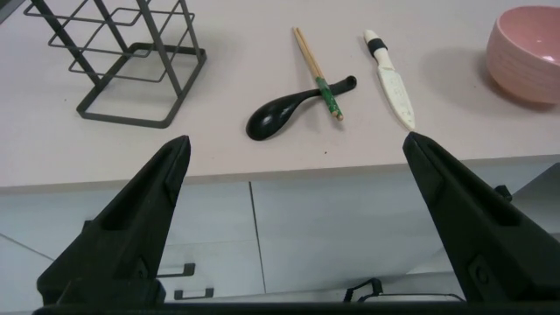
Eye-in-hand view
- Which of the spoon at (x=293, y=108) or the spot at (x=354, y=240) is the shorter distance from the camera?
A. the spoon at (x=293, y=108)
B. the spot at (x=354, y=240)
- A. the spoon at (x=293, y=108)
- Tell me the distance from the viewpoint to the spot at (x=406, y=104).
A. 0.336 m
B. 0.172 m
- A. 0.336 m
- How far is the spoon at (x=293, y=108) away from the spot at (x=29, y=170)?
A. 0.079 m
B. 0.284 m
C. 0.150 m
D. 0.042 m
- B. 0.284 m
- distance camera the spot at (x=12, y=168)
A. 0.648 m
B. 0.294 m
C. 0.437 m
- B. 0.294 m
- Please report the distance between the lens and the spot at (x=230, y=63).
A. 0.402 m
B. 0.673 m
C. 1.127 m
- A. 0.402 m
